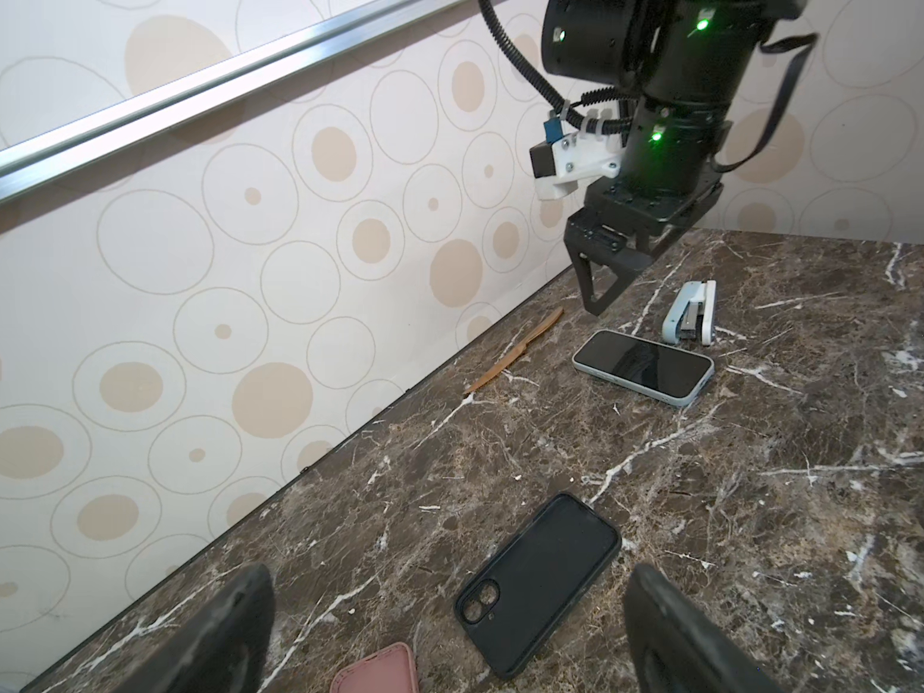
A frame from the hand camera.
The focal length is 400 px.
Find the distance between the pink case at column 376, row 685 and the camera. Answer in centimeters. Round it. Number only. 33
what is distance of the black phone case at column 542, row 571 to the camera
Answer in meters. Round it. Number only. 0.35
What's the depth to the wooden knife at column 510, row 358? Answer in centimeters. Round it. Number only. 59
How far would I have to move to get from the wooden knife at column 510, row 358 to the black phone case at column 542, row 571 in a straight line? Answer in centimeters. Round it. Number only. 30
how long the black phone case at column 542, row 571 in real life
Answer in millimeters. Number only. 149
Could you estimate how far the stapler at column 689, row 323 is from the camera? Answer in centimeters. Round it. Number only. 49
